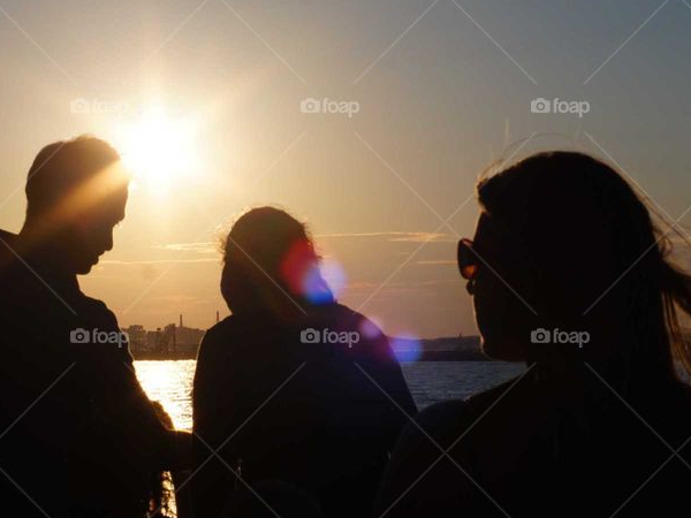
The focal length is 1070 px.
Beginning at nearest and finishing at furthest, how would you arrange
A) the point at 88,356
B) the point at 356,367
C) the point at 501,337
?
the point at 501,337 → the point at 88,356 → the point at 356,367

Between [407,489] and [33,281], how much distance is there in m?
2.14

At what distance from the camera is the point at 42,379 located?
318 centimetres

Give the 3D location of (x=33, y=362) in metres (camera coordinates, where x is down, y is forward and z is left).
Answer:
(0.31, 3.18, 0.93)

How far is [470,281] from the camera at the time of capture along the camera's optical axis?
1505 millimetres

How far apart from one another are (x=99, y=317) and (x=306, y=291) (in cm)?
95

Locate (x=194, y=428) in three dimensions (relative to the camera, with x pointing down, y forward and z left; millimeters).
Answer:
(665, 4180, 593)

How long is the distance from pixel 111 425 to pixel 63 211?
755mm

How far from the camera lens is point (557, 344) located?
1410mm

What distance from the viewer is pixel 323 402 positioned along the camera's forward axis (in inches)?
155

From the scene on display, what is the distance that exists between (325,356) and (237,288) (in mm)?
447

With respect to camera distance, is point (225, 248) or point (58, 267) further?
point (225, 248)

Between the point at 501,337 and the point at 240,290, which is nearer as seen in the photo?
the point at 501,337

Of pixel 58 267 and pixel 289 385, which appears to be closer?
pixel 58 267

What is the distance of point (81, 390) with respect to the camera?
3.23 m

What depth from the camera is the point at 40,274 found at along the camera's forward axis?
3281mm

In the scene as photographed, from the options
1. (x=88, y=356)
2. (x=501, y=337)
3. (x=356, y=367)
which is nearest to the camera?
(x=501, y=337)

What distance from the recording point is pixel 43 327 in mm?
3198

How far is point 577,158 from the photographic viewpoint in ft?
4.84

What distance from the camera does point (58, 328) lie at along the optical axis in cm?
322

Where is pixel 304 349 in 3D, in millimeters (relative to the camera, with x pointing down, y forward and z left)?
(337, 4000, 153)

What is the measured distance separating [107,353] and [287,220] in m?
1.09

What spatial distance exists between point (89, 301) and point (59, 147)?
58 cm
